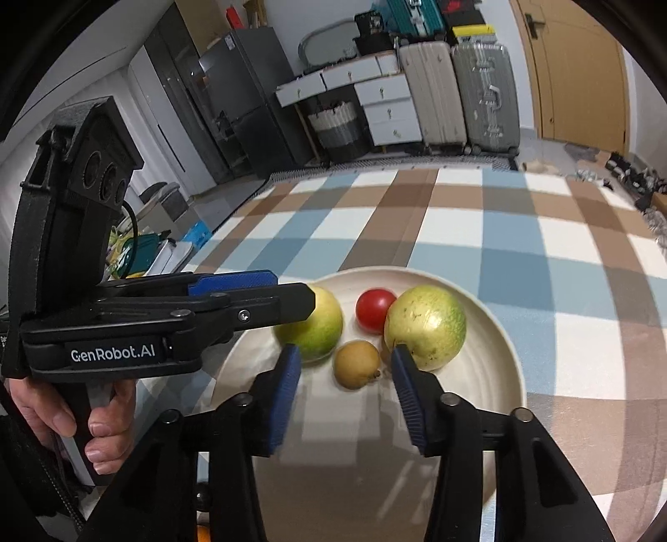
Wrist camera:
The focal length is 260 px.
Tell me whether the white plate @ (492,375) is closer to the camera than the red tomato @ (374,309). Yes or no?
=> yes
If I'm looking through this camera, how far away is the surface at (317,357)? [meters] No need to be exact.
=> Somewhere near 0.16 meters.
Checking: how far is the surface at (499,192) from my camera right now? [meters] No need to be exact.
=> It's roughly 0.26 meters from the lens.
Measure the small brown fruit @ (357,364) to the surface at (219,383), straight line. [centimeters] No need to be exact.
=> Approximately 10 centimeters.
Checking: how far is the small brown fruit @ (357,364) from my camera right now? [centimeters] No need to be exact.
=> Roughly 15 centimeters.
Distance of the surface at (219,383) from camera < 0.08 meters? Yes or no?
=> no
